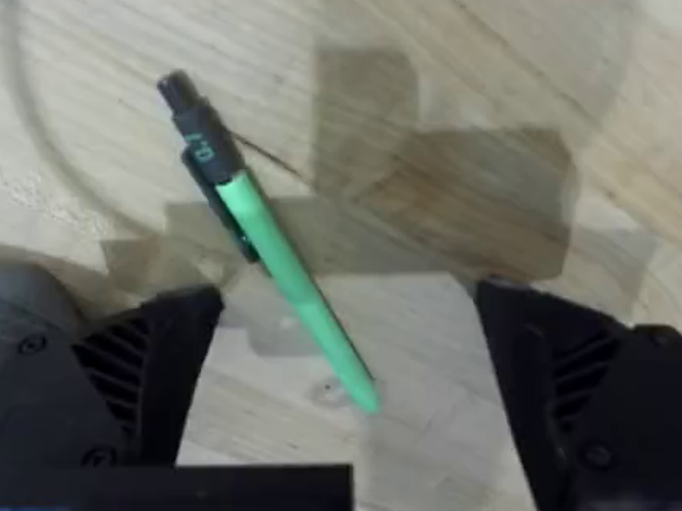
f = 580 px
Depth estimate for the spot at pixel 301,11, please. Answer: It's 150 millimetres away.
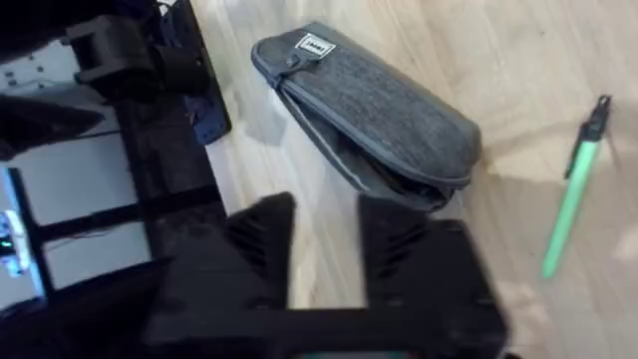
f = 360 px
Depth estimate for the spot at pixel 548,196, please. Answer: It's 289 millimetres away.
